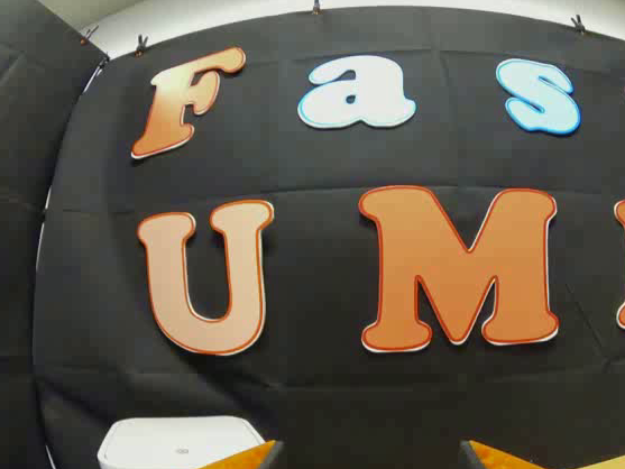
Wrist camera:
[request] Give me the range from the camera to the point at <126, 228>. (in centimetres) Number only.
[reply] 79.0
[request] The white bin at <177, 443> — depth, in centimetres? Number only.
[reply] 38.3
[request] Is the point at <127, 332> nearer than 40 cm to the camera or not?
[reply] No
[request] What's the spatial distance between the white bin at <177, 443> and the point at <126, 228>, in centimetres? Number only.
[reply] 58.7
